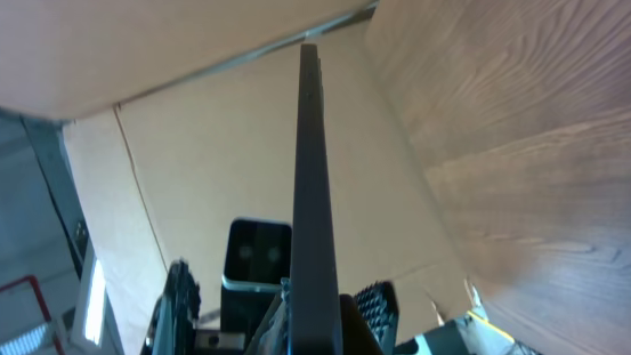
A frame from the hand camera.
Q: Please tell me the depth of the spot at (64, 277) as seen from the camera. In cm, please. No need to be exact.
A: 275
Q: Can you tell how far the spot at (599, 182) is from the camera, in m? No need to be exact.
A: 0.41
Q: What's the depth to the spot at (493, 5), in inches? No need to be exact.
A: 18
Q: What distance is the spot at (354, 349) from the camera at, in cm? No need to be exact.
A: 6
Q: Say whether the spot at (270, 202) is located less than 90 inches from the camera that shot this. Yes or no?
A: Yes.
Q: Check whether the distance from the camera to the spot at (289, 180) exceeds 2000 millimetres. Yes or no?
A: No.
